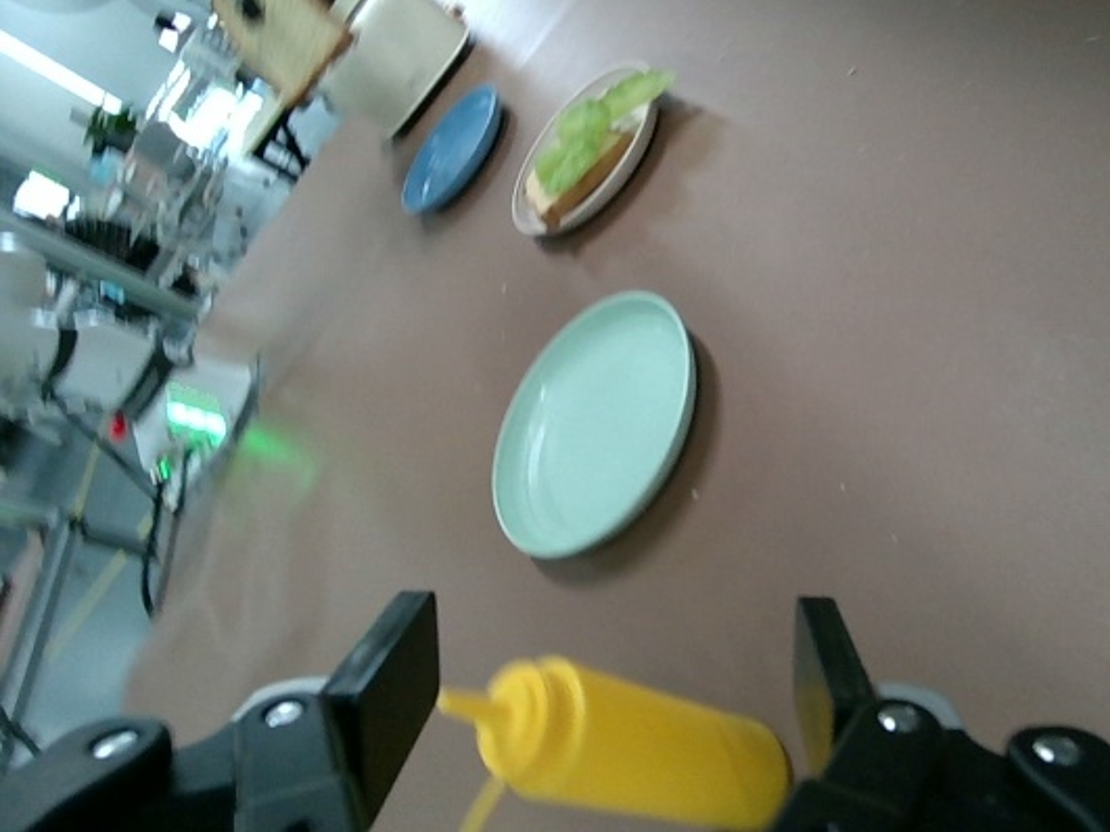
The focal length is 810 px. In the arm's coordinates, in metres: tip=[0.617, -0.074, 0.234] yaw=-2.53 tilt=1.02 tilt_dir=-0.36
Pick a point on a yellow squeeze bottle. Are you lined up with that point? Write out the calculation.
Yellow squeeze bottle: pixel (573, 736)
Spot straight below the gripper: (1063, 769)
Error right in the image ≈ -0.122 m
Error up in the image ≈ 0.010 m
Image right, in the arm's axes = (cos(yaw), sin(yaw)) = (cos(-2.53), sin(-2.53)) = (-0.819, -0.574)
Image up, in the arm's axes = (-sin(yaw), cos(yaw)) = (0.574, -0.819)
Move = error right × image right + error up × image up = -0.122 × (-0.819, -0.574) + 0.010 × (0.574, -0.819) = (0.106, 0.062) m
New position = tip + move = (0.617, -0.074) + (0.106, 0.062) = (0.723, -0.012) m
Distance to move = √(0.106² + 0.062²) = 0.123 m
Lined up (within 0.02 m)? 0.123 ≥ 0.02, so no
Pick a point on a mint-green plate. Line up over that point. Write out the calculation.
Mint-green plate: pixel (596, 423)
Spot straight below the gripper: (1063, 769)
Error right in the image ≈ -0.260 m
Error up in the image ≈ 0.257 m
Image right, in the arm's axes = (cos(yaw), sin(yaw)) = (cos(-2.53), sin(-2.53)) = (-0.819, -0.574)
Image up, in the arm's axes = (-sin(yaw), cos(yaw)) = (0.574, -0.819)
Move = error right × image right + error up × image up = -0.260 × (-0.819, -0.574) + 0.257 × (0.574, -0.819) = (0.360, -0.061) m
New position = tip + move = (0.617, -0.074) + (0.360, -0.061) = (0.977, -0.135) m
Distance to move = √(0.360² + (-0.061)²) = 0.365 m
Lined up before moving (within 0.02 m)? 0.365 ≥ 0.02, so no
